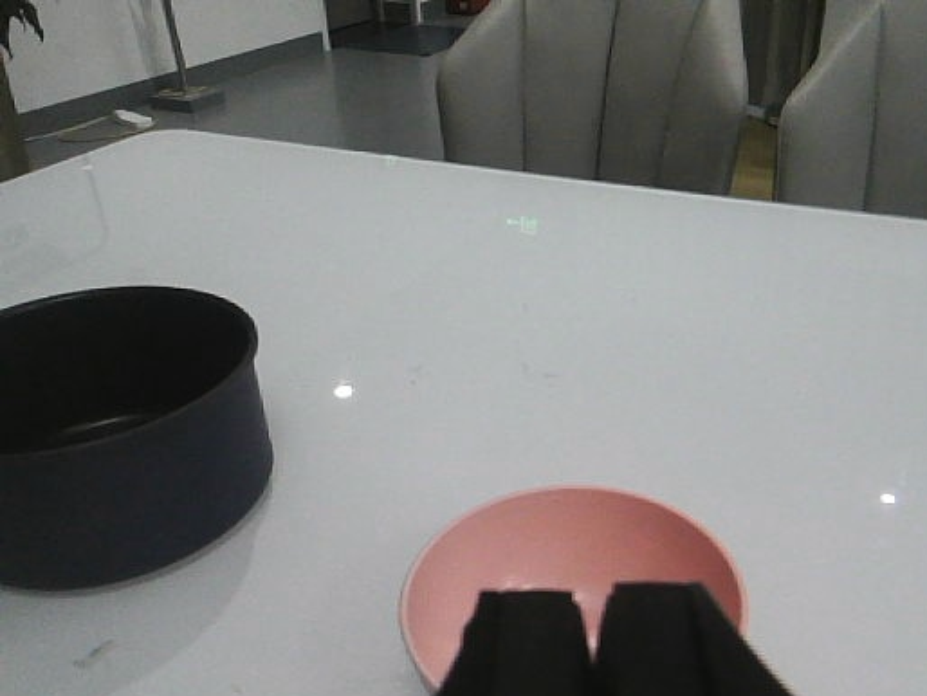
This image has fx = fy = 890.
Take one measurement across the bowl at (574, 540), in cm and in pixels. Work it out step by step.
Physical size ~ 13.3 cm
Edge pixels: (400, 604), (719, 544)
Size in the image = sqrt((719 - 400)**2 + (604 - 544)**2) = 325 px
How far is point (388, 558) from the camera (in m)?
0.449
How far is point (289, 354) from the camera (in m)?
0.626
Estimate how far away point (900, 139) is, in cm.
120.5
